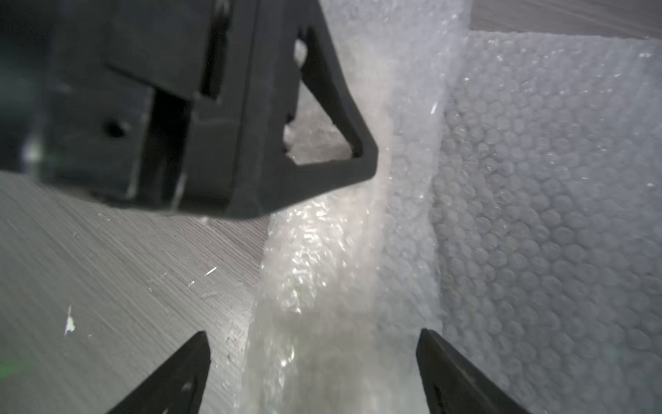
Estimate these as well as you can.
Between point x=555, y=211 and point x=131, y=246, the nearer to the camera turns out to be point x=555, y=211.
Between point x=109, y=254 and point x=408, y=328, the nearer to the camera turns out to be point x=408, y=328.
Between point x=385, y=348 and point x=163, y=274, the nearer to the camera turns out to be point x=385, y=348.
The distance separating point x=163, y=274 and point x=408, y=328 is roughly 7.0 inches.
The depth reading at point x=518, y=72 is 6.1 inches.
